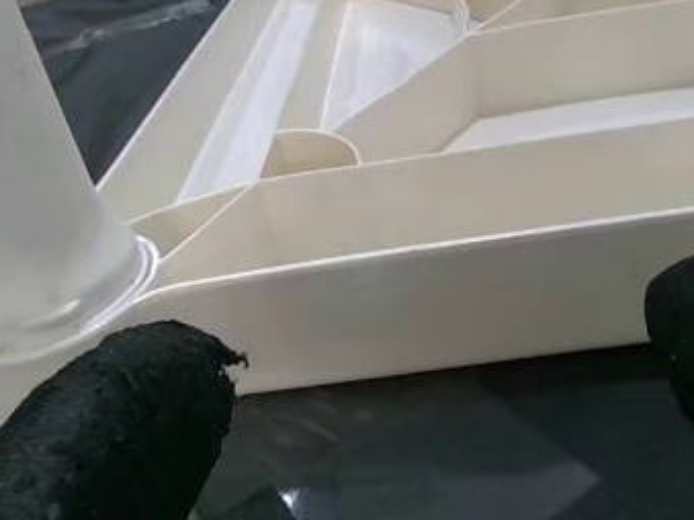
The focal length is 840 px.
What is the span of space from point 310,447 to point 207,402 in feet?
0.343

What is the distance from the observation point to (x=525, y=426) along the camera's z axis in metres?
0.185

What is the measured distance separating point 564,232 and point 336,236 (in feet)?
0.246

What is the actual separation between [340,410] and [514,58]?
180 mm

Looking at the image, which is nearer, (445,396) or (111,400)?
(111,400)

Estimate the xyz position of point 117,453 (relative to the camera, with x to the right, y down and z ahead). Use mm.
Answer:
(-20, 17, 74)

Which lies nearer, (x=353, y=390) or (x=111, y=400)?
(x=111, y=400)

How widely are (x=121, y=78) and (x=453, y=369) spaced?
0.334m

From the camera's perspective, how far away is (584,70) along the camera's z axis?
0.325m

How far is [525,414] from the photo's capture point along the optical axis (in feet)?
0.616

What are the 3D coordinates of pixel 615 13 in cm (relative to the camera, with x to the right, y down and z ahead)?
(10.4, -9.5, 31.3)

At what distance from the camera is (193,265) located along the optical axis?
0.711 ft

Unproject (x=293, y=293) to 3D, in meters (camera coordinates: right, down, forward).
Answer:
(-0.012, 0.008, 0.198)

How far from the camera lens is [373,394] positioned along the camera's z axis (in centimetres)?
20.6

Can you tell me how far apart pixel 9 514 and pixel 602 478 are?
0.434ft

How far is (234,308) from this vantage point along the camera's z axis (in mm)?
201

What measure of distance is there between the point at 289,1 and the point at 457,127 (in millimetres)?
264

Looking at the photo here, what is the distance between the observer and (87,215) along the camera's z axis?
0.201 metres

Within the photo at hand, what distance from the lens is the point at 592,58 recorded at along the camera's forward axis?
0.322 m

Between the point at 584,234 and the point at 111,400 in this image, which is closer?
the point at 111,400

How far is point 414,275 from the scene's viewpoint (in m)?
0.193
